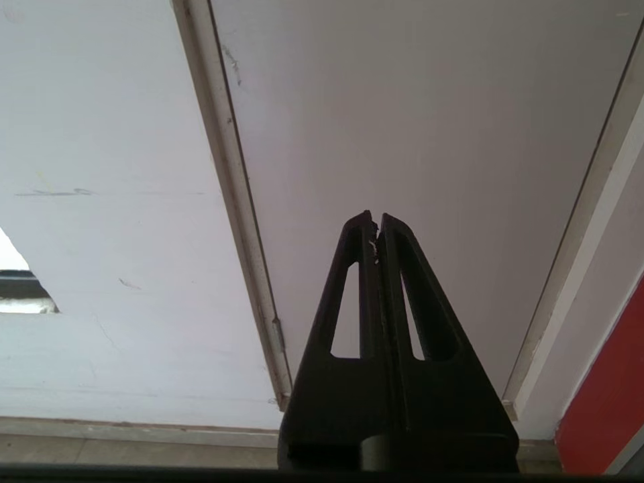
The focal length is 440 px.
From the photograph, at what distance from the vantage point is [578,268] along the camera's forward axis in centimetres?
71.0

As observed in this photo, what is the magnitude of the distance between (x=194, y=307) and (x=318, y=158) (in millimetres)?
398

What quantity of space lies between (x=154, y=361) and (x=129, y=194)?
453 millimetres

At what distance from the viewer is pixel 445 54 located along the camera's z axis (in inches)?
21.19

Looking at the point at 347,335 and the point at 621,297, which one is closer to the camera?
the point at 621,297

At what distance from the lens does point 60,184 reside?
684 mm

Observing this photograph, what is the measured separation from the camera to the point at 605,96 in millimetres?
551

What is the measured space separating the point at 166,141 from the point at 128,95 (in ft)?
0.242

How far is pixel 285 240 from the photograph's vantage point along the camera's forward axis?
2.487 ft

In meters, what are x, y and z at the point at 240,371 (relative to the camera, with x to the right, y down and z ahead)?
(-0.181, 0.290, 0.975)

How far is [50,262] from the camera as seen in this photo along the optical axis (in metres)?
0.801

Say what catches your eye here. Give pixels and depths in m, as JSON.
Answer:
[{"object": "white panel door", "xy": [429, 121], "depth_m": 0.595}]

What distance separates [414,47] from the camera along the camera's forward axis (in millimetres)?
538

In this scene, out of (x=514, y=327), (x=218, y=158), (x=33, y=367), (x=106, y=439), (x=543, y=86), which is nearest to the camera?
(x=543, y=86)

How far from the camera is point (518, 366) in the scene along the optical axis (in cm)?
92.1

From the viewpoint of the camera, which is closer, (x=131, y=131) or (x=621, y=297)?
(x=131, y=131)

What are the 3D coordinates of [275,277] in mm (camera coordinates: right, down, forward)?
(-86, 67, 820)

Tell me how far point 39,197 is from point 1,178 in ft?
0.189
